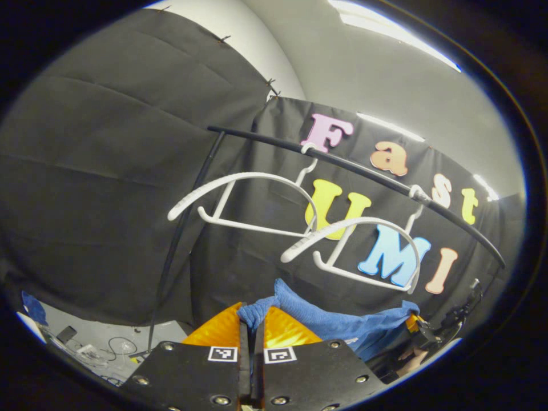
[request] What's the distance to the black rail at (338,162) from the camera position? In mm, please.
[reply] 315
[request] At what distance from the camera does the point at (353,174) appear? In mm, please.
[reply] 992
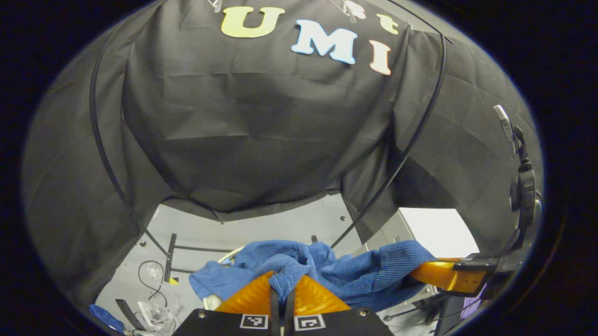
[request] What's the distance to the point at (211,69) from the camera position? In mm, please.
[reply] 614
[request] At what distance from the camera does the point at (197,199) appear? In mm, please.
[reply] 946
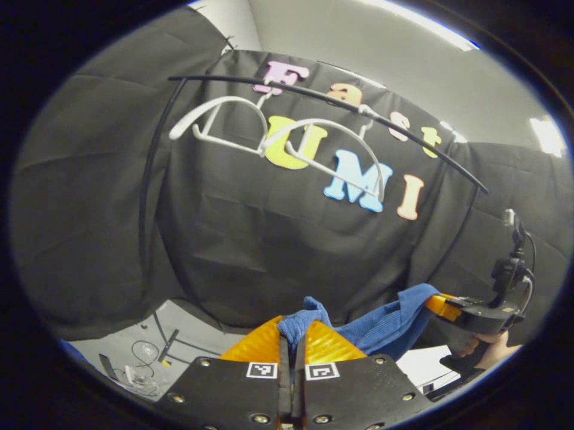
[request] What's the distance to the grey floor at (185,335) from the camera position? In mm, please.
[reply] 806
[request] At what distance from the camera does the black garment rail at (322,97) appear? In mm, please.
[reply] 299
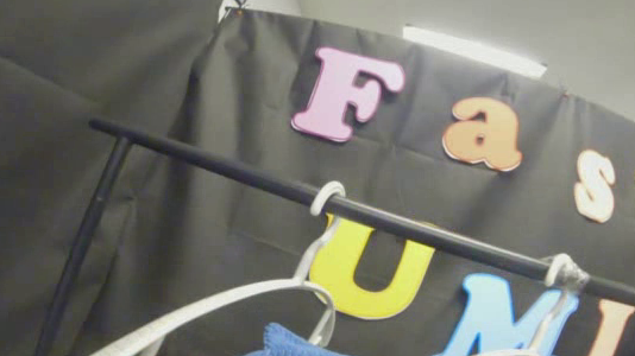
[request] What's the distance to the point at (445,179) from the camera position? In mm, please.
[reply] 1045
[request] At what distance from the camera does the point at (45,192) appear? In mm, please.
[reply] 687
